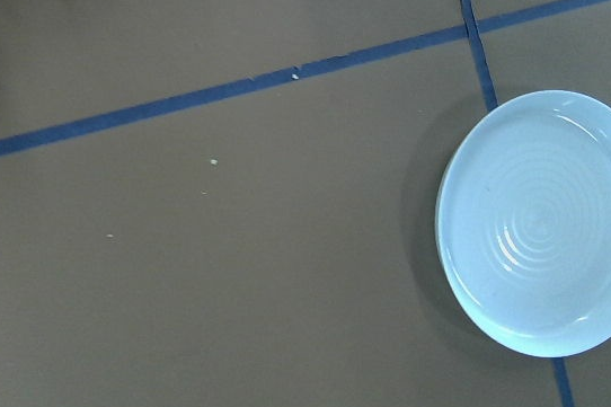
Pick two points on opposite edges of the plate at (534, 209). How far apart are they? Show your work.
Real size ≈ 18.1 cm
Opposite edges: (534, 93), (534, 354)
Size in pixels = 354 − 93 = 261 px
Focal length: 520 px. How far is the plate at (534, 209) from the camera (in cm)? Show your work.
Distance from the camera = focal length × real size ÷ size in pixels = 520 × 18.1 ÷ 261 = 36.1 cm
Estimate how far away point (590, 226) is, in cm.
38.4
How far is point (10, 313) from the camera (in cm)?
29.3
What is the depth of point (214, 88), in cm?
32.7
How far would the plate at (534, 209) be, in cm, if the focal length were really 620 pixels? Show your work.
Distance from the camera = focal length × real size ÷ size in pixels = 620 × 18.1 ÷ 261 = 43.0 cm
